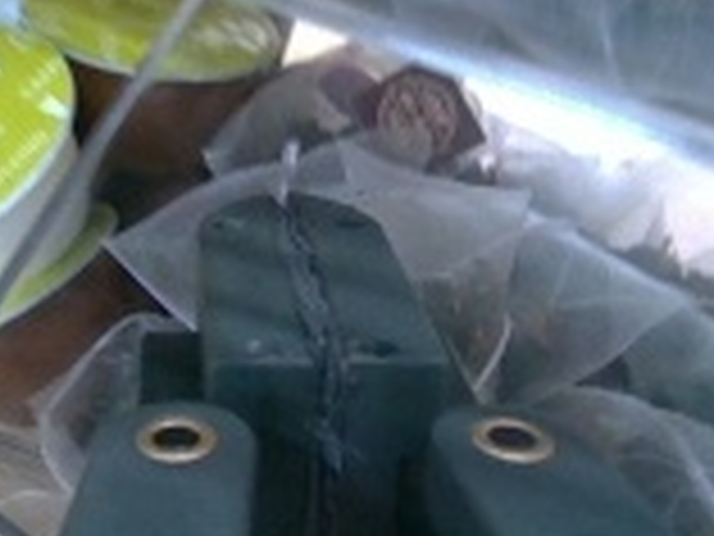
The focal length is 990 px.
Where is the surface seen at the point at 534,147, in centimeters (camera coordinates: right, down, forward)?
(3.2, -2.2, 18.8)

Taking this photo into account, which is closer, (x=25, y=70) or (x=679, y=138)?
(x=679, y=138)

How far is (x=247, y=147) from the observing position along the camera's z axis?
0.602 feet

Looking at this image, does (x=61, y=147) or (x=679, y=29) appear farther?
(x=61, y=147)

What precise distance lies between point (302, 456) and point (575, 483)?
0.023 meters

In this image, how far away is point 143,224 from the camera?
174 mm

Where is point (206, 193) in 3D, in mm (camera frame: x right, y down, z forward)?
(-28, -14, 178)

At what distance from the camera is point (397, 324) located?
8.8cm

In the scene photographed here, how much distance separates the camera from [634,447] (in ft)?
0.496

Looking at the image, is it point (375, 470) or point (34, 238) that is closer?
point (375, 470)

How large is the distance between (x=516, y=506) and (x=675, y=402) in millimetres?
99

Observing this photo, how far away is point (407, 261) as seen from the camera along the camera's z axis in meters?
0.165

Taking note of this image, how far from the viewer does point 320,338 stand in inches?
3.38

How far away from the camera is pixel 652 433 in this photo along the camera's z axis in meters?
0.151

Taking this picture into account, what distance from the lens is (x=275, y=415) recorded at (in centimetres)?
8.2

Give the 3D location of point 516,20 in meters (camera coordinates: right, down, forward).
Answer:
(0.018, -0.029, 0.120)

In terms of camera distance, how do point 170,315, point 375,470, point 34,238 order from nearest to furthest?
point 375,470
point 34,238
point 170,315

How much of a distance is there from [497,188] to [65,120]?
0.257ft

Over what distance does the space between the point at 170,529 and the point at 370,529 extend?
0.086 ft

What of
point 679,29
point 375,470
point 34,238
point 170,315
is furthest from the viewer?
point 170,315

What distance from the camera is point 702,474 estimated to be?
0.485ft

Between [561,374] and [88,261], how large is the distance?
83mm
